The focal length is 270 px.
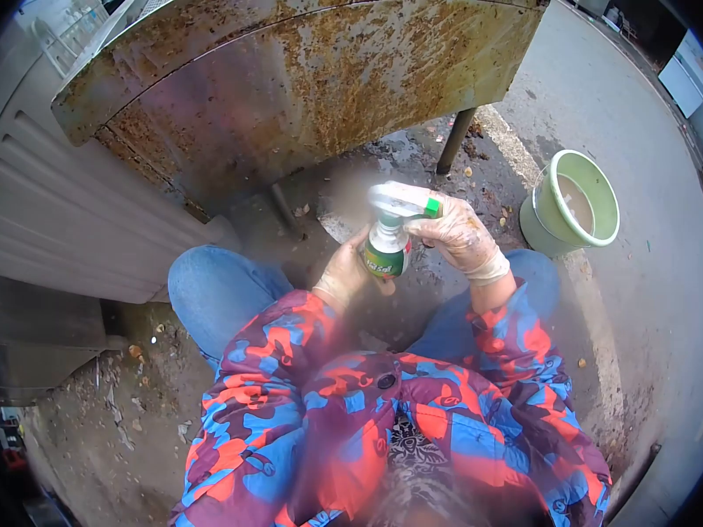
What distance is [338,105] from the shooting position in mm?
357

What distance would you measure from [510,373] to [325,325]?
27.6 cm

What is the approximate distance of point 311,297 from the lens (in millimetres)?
404

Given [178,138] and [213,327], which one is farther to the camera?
[213,327]

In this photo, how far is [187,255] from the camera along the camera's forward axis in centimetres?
36.4

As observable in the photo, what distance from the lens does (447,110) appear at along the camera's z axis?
1.610 ft

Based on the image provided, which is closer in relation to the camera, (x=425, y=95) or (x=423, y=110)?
(x=425, y=95)

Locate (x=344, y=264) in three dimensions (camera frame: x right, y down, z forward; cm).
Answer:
(-1.2, 0.2, 43.8)

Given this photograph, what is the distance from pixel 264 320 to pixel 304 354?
0.079m

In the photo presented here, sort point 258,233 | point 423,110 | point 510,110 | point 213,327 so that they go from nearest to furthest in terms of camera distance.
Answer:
point 213,327 < point 423,110 < point 258,233 < point 510,110

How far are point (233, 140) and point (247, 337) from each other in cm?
28.4

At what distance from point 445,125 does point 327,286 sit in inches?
37.56

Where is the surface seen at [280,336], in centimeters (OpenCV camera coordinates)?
(-9.8, 10.1, 35.5)

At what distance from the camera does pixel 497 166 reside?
92.5 cm

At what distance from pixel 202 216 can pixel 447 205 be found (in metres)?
0.404

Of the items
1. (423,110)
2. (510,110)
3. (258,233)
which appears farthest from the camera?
(510,110)

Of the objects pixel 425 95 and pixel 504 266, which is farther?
pixel 425 95

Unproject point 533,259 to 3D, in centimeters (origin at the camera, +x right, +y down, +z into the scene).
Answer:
(33.3, -0.6, 40.9)

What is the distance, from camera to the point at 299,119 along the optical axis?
348 millimetres

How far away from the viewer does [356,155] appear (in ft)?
3.182

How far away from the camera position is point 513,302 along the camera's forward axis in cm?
28.0

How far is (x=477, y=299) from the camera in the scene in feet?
1.056

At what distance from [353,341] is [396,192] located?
0.582 meters
